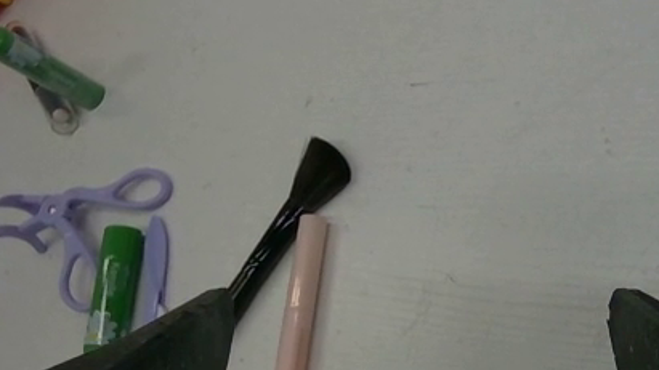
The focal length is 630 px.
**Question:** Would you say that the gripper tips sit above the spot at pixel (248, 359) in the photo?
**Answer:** yes

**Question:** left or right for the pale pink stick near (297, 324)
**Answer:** left

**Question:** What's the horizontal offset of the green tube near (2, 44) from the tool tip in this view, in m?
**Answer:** left by 0.228 metres

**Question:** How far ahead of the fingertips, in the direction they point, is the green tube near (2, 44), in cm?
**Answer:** 21.5 centimetres

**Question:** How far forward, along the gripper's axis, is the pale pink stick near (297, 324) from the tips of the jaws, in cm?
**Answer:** 6.3 centimetres

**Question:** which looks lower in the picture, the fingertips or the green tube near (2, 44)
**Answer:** the fingertips

